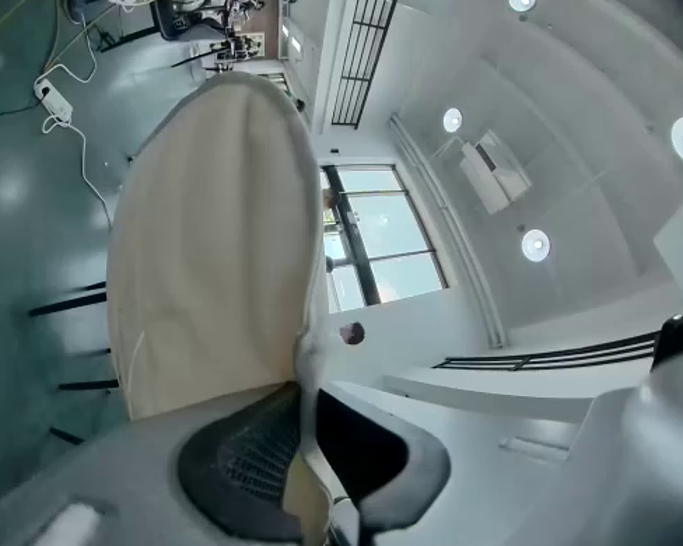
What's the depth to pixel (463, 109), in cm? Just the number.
403.5

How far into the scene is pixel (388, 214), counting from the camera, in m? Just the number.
4.773

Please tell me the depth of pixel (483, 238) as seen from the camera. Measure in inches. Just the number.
173.0

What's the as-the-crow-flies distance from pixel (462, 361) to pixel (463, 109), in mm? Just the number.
5363

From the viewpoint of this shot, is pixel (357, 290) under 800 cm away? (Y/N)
Y

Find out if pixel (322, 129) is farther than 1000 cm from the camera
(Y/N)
N

